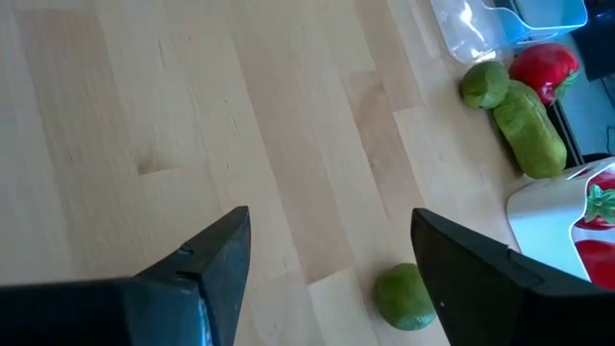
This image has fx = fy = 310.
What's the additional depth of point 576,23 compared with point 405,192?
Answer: 4.9 centimetres
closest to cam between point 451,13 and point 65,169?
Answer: point 65,169
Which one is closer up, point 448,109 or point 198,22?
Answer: point 198,22
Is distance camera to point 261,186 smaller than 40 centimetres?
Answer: yep
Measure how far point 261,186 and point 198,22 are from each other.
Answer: 15.1 centimetres
